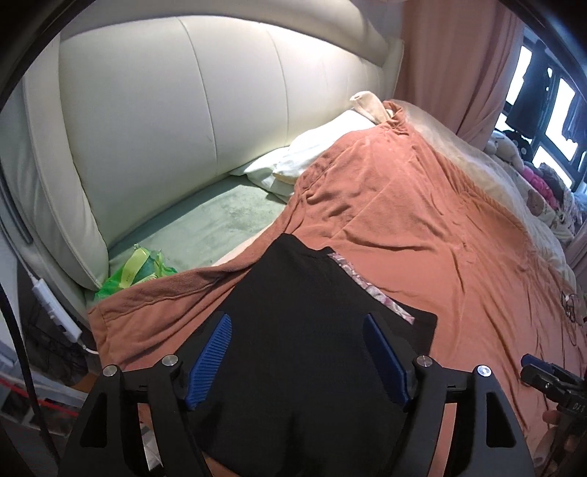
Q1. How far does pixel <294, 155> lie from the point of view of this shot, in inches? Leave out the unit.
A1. 17.7

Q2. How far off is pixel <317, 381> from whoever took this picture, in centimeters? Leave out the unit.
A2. 21.5

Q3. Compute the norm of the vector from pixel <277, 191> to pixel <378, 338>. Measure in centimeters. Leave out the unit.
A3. 43.6

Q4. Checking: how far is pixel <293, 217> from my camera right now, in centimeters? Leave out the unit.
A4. 41.5

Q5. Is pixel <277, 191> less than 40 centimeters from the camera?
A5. no

